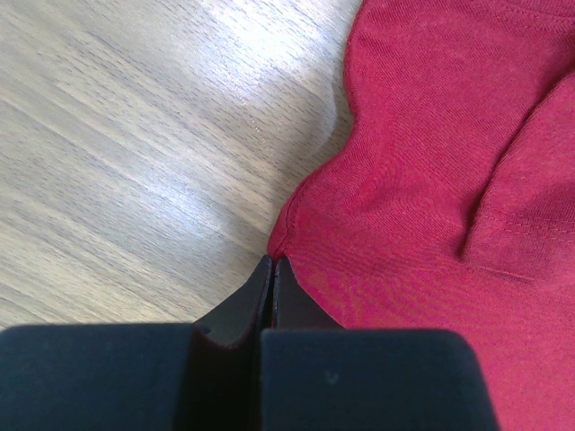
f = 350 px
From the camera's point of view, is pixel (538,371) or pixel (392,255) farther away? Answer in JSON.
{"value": "pixel (538,371)"}
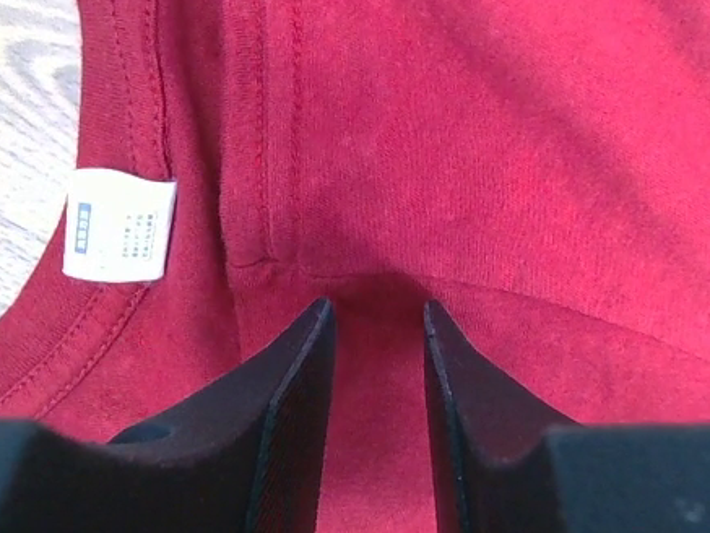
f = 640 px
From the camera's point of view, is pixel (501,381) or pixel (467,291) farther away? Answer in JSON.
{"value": "pixel (467,291)"}
